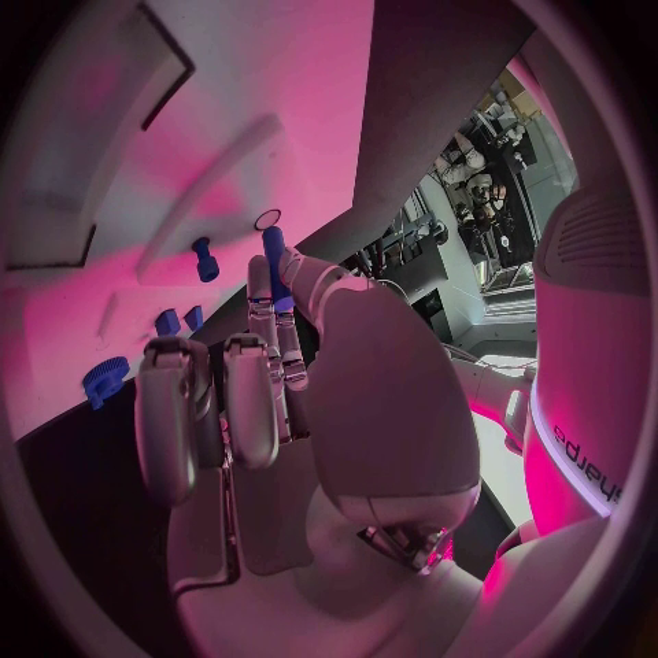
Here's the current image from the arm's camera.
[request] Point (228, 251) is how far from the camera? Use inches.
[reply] 5.0 in
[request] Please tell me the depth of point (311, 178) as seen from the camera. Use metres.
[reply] 0.120 m
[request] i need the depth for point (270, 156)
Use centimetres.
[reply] 7.6 cm
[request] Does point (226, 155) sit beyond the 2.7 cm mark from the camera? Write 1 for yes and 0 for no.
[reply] 1
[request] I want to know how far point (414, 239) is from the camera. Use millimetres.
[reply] 1350 mm
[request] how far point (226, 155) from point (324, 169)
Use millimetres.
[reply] 79 mm
